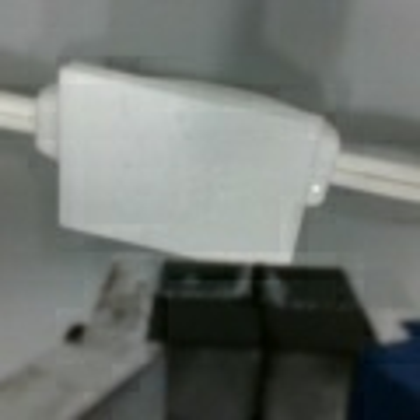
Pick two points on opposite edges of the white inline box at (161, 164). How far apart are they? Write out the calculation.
Physical span ≈ 5.6 cm
Endpoints: (35, 144), (322, 191)
Apparent span = √((322 − 35)² + (191 − 144)²) = 291 px
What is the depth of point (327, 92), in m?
0.110
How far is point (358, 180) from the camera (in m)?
0.109
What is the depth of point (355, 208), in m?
0.124
